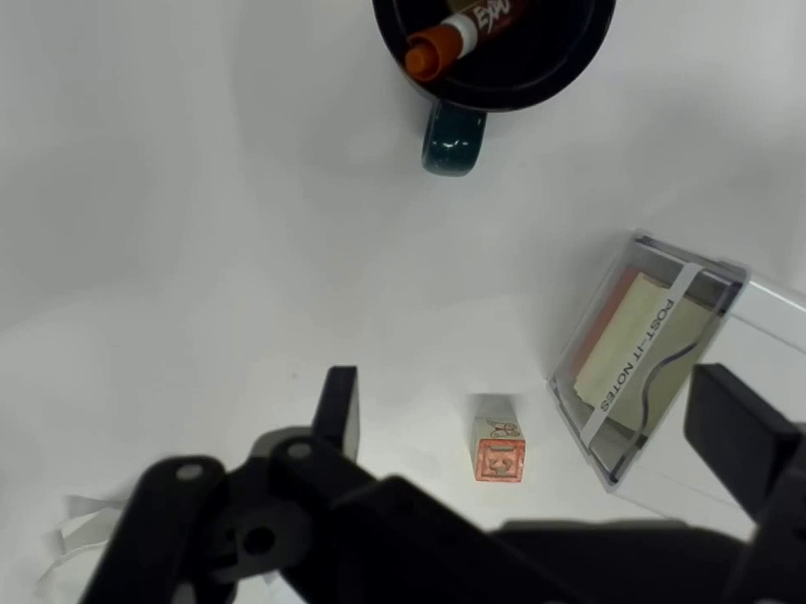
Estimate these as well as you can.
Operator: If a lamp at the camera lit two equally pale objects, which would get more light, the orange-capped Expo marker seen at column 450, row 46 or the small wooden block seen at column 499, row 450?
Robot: The orange-capped Expo marker
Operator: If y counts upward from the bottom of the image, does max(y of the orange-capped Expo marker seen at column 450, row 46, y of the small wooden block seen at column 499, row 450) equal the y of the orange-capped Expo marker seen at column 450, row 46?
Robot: Yes
